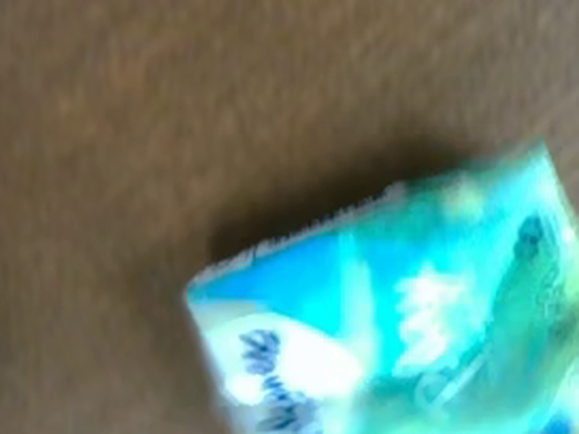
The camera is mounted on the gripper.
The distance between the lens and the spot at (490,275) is 0.127 m.
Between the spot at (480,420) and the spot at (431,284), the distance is 0.028 m.
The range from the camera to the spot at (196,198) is 0.162 m.
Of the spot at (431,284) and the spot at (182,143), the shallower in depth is the spot at (431,284).
